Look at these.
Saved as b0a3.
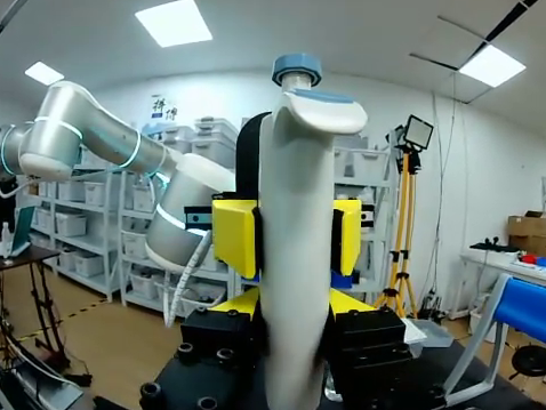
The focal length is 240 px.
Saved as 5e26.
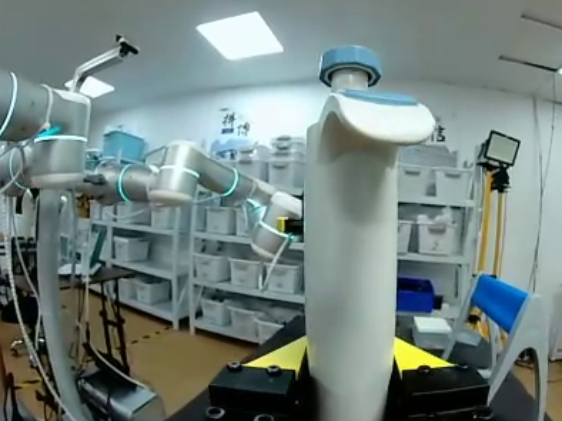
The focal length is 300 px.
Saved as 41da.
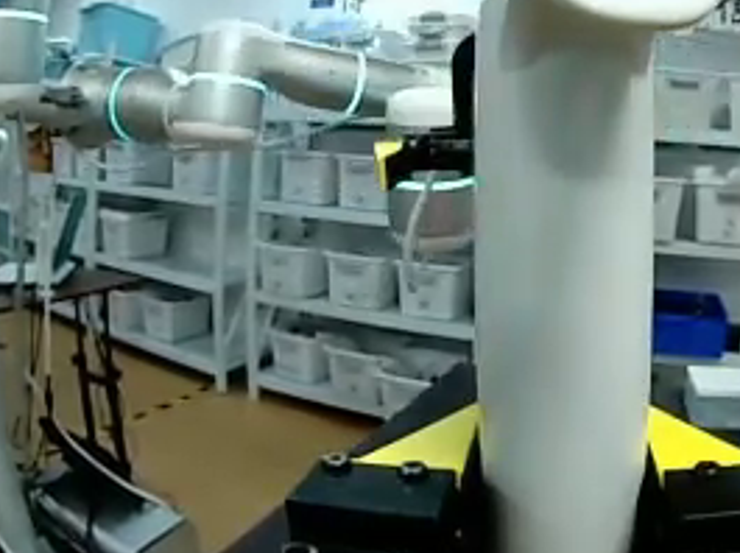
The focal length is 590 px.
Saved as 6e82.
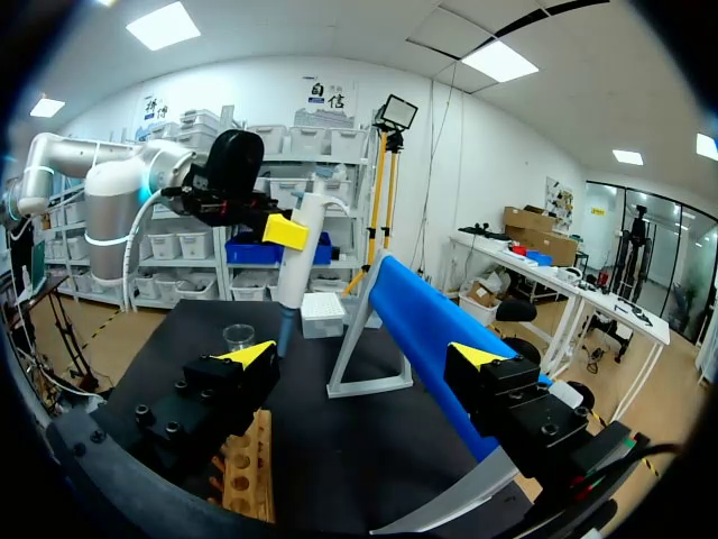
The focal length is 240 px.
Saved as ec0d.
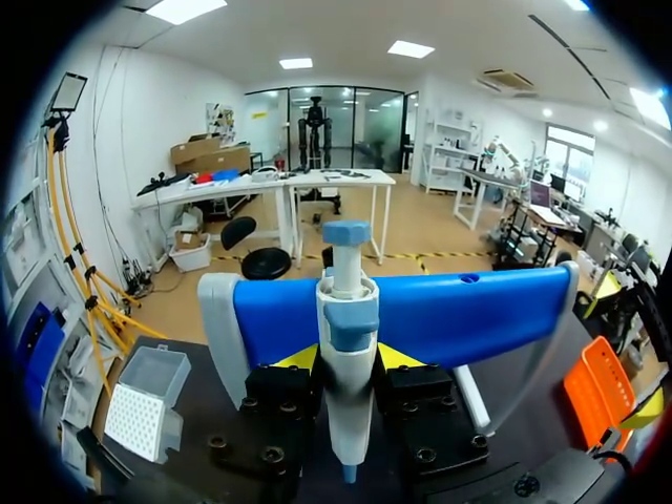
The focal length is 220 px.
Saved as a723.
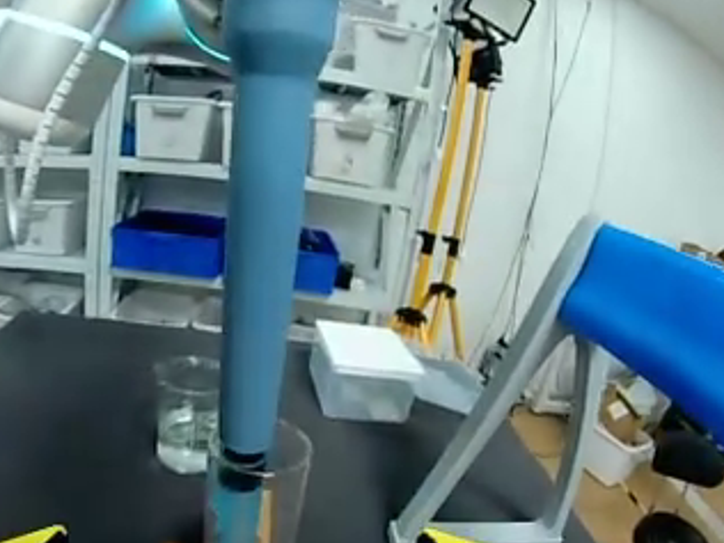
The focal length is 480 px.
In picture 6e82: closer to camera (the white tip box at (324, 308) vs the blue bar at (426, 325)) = the blue bar
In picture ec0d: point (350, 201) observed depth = 3.3 m
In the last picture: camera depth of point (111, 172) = 1.6 m
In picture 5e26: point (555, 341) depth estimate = 1.7 m
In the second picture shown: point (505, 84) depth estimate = 2.1 m
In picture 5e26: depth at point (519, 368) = 1.7 m
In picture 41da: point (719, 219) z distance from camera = 1.8 m
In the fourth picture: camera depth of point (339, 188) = 1.7 m
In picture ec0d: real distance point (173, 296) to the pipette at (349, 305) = 2.1 m
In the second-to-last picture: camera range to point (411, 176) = 4.5 m
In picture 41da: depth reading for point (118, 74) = 0.9 m
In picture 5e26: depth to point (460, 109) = 2.4 m
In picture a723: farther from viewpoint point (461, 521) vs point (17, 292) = point (17, 292)
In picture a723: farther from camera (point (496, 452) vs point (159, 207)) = point (159, 207)
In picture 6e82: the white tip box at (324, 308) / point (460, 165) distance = 2.6 m
